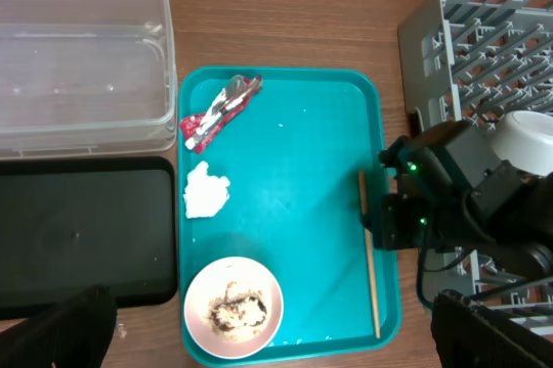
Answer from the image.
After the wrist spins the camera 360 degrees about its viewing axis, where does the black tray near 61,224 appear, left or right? left
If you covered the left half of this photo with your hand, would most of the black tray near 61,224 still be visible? no
